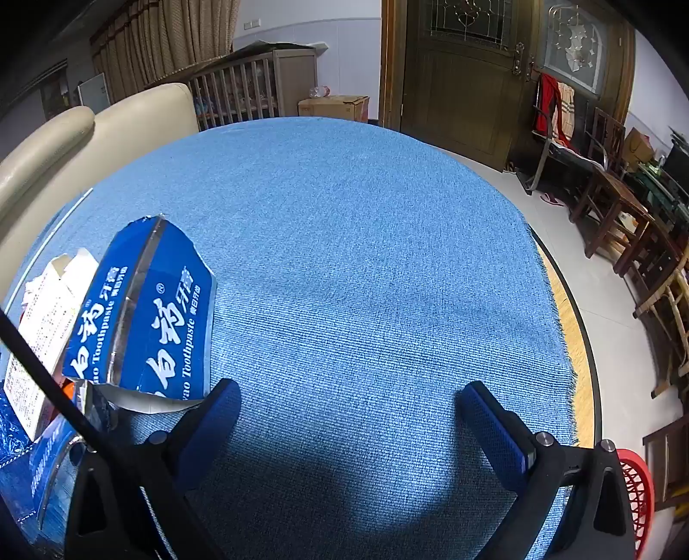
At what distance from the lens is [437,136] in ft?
5.989

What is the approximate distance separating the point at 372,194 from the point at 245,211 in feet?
0.351

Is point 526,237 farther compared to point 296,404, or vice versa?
point 526,237

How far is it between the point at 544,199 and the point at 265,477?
2202 millimetres

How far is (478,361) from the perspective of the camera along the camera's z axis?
11.8 cm

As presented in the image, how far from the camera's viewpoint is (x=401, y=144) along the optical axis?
29.7 centimetres

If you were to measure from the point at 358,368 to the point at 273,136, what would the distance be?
0.370m

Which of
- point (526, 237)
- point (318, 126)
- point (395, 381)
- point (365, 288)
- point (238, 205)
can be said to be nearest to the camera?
point (395, 381)

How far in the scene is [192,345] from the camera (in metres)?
0.111

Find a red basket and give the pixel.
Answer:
(637, 491)

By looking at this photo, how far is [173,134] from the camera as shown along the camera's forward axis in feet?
1.816

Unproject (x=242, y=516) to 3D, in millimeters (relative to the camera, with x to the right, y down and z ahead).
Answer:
(-43, 87, 76)

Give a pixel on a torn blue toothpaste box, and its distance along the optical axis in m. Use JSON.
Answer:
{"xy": [147, 315], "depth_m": 0.089}

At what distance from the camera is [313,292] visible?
0.476ft

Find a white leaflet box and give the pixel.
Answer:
(43, 332)

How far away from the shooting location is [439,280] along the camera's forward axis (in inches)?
5.92

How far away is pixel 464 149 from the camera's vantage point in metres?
1.767

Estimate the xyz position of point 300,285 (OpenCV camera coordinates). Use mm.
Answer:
(-27, -10, 149)

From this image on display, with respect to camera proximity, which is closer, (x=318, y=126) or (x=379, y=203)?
(x=379, y=203)

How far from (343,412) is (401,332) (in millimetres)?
49
